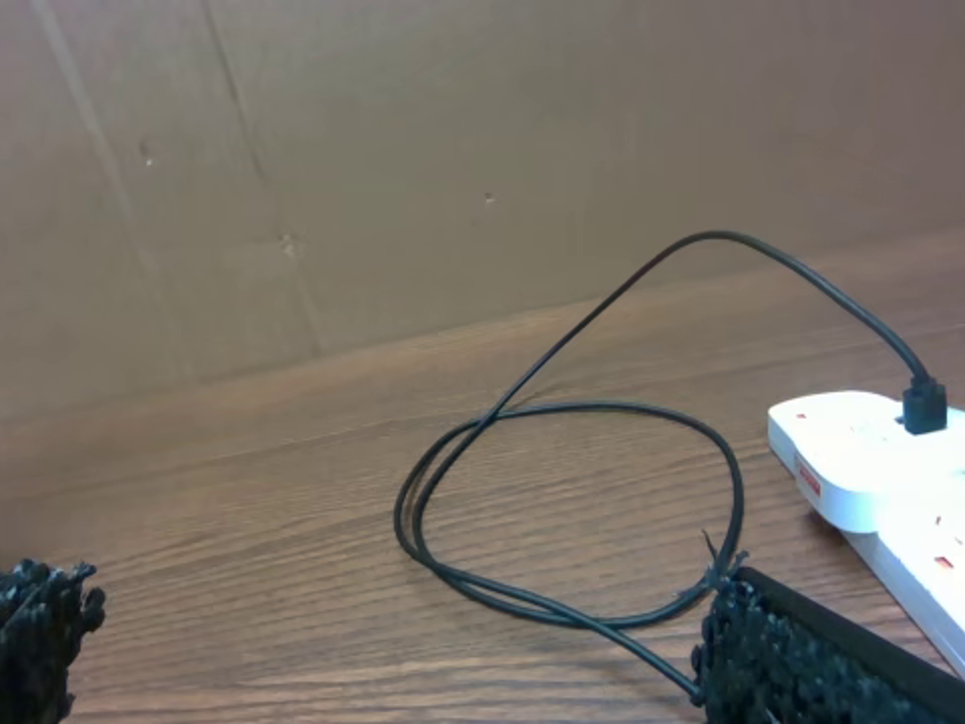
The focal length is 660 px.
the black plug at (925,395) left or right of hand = right
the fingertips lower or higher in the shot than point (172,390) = lower
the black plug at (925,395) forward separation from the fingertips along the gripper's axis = 162mm
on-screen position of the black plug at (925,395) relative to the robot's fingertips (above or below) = above
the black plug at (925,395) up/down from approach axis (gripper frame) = 51mm down
